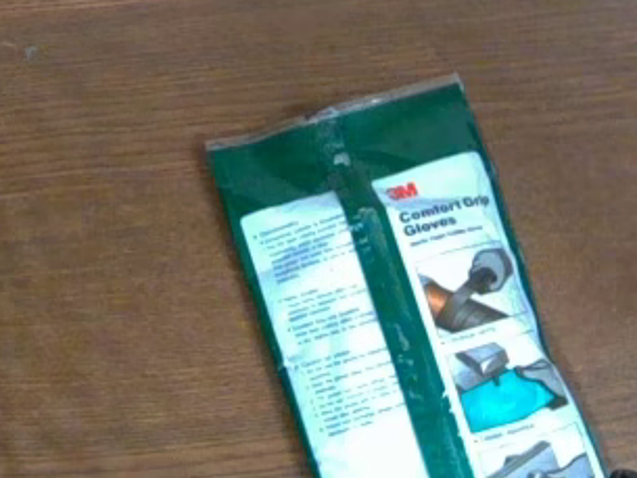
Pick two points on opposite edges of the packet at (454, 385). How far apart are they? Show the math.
Physical span ≈ 12.5 cm
Endpoints: (303, 433), (548, 356)
Span in pixels = √((548 − 303)² + (433 − 356)²) = 257 px
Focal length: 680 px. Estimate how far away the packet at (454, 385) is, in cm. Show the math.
Depth = focal length × physical span ÷ span in pixels = 680 × 12.5 ÷ 257 = 33.1 cm
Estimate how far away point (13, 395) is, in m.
0.359
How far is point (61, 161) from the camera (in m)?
0.376
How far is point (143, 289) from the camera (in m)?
0.362
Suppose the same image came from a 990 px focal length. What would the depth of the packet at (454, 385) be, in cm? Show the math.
Depth = focal length × physical span ÷ span in pixels = 990 × 12.5 ÷ 257 = 48.2 cm
